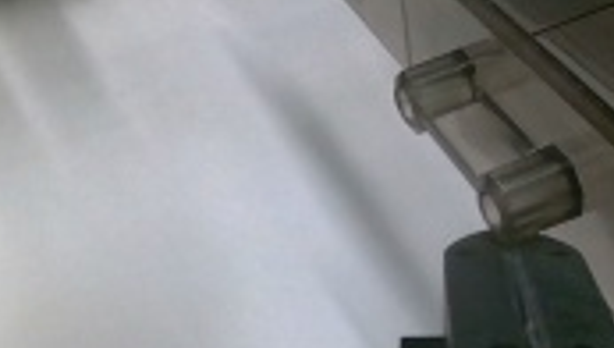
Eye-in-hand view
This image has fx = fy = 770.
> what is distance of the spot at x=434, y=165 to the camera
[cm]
18.2 centimeters
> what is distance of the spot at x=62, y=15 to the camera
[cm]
27.0 centimeters
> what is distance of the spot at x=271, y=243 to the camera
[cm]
17.5 centimeters
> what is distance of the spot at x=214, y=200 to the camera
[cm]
19.0 centimeters
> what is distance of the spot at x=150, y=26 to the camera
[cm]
25.4 centimeters
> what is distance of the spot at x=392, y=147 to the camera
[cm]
19.0 centimeters
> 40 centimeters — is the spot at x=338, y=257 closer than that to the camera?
Yes
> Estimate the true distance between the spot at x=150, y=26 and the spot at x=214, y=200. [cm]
8.6 centimeters
